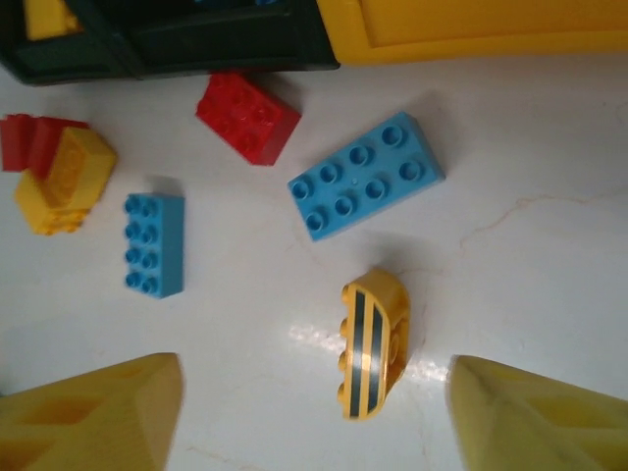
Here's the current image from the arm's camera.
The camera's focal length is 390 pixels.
Q1. Picture-wise, does getting the long blue brick at [365, 188] to the red brick at [246, 116] require moving it down or up?
A1. up

Q2. Please say whether the red brick at [246, 116] is too wide for gripper fingers that open to 5 cm.
A2. No.

Q3. To get to the red brick at [246, 116] in this view, which way must the long blue brick at [365, 188] slide, left or right?
A3. left

